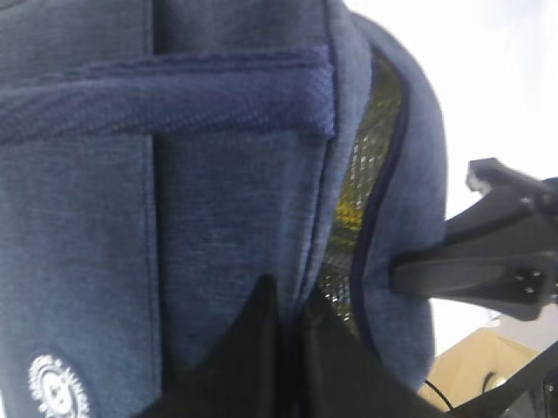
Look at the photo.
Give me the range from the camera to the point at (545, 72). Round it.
~51 centimetres

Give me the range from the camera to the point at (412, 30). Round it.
~39 centimetres

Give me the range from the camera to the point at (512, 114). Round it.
~47 centimetres

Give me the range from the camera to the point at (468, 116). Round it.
~43 centimetres

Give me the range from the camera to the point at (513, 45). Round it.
~48 centimetres

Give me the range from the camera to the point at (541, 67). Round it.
~51 centimetres

